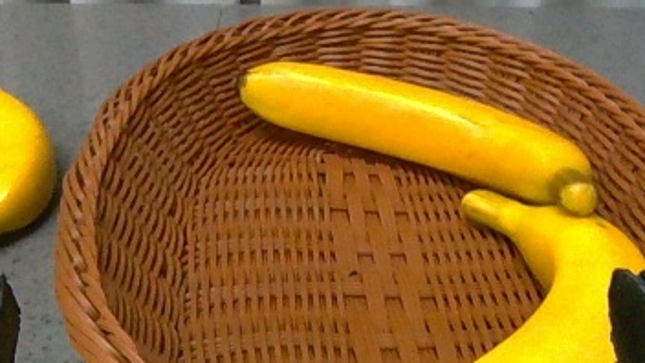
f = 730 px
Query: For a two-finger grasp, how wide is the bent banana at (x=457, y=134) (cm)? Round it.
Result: 4 cm.
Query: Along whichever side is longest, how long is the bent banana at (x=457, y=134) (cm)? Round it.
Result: 18 cm.
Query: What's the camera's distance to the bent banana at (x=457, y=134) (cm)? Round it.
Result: 36 cm.
